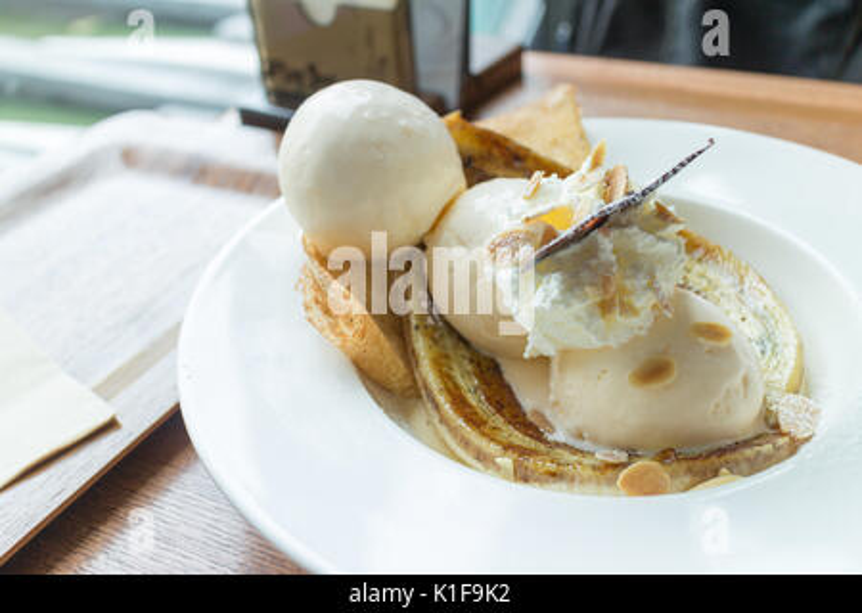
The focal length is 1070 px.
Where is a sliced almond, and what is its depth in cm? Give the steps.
Position in the image: (644, 479)
Opposite edges: (617, 479), (669, 477)
Size in the image = √((669 - 617)² + (479 - 477)²) = 52 px
Physical size ≈ 1.4 cm
Distance = focal length · physical size / size in the image = 1070 · 1.4 / 52 = 28.8 cm
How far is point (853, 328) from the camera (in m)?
0.327
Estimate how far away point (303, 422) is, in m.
0.302
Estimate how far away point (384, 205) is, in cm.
33.1
